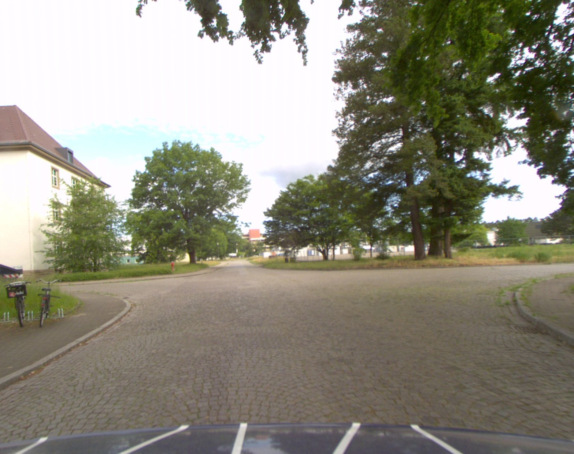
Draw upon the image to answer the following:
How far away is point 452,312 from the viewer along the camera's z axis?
9180 millimetres

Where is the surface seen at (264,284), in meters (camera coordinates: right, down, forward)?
(-1.34, 3.03, 17.51)

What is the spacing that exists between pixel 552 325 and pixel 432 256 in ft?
78.7

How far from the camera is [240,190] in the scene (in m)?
47.0

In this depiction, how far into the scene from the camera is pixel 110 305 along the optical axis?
38.5ft

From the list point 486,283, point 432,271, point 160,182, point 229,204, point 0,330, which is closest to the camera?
point 0,330

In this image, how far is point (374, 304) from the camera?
33.6ft

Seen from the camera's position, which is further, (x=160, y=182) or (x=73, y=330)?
(x=160, y=182)

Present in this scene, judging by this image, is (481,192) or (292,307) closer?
(292,307)

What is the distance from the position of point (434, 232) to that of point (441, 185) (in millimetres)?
7919

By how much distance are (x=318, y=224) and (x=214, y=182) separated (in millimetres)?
14786

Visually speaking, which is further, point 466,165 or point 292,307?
point 466,165

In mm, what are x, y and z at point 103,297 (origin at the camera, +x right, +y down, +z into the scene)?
(-8729, 3282, 14477)

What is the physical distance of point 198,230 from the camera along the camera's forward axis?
45.1 meters

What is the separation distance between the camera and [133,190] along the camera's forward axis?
4278 centimetres

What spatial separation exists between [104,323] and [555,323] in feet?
33.9

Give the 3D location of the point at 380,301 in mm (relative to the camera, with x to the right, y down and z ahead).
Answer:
(2822, 2358, 10786)

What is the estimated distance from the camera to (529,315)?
27.4 ft

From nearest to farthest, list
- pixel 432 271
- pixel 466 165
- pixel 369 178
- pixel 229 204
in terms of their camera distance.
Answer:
pixel 432 271 → pixel 369 178 → pixel 466 165 → pixel 229 204

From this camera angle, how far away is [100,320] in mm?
8771

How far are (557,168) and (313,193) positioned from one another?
3373 centimetres

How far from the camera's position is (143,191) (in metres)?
42.2

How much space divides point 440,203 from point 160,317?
24.1m
